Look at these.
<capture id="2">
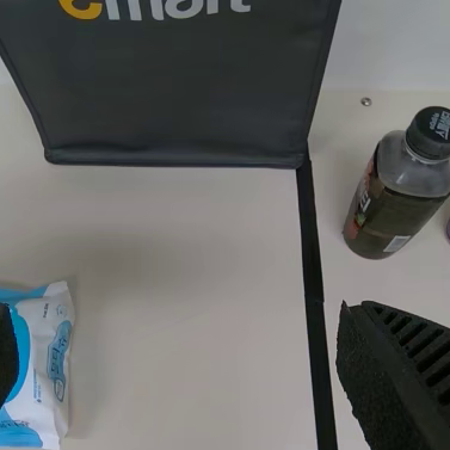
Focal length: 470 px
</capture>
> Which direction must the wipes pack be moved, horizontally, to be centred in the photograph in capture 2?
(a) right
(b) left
a
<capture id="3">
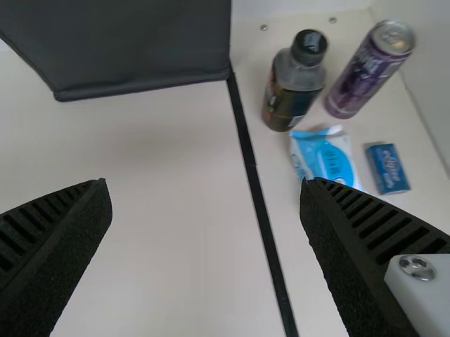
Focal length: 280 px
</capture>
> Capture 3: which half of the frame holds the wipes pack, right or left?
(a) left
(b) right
b
